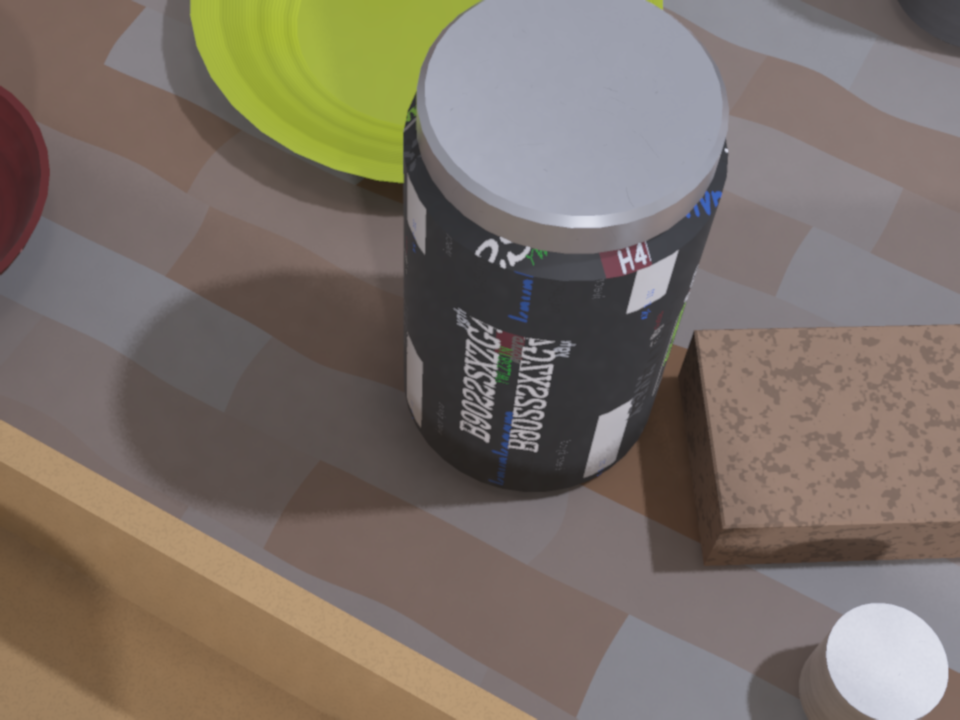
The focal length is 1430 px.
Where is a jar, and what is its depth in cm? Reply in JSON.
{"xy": [553, 230], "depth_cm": 33.9}
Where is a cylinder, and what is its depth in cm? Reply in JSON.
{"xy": [875, 668], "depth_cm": 41.0}
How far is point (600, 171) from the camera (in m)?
0.343
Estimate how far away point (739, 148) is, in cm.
54.2
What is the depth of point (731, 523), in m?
0.431
